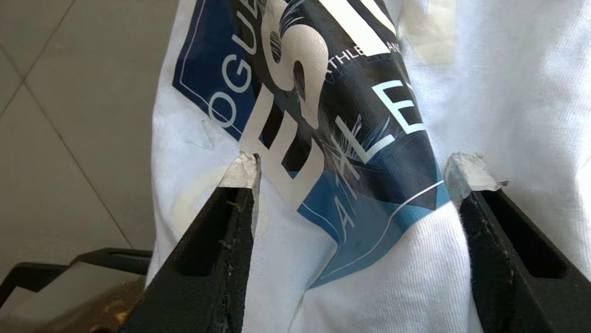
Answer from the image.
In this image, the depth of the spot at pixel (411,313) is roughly 0.084 m.
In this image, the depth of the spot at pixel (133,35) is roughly 0.717 m.
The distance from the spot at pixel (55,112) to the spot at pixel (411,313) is 0.925 m.
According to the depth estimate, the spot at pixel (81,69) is 0.785 m from the camera.
